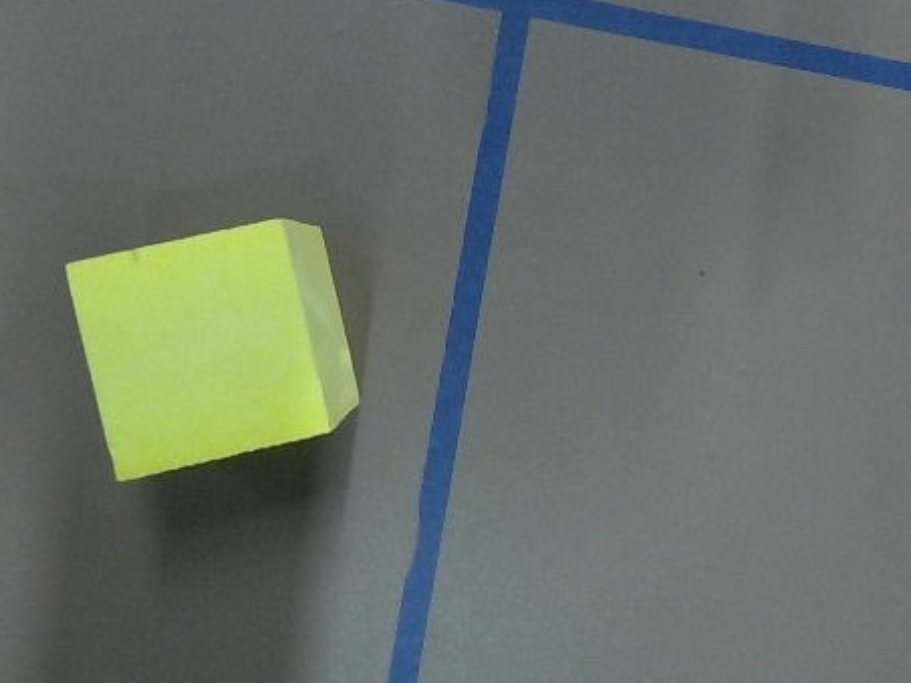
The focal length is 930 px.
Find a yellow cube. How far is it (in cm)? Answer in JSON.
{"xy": [214, 339], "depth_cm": 25.9}
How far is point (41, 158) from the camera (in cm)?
31.0
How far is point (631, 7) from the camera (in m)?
0.330
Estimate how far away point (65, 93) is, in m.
0.310
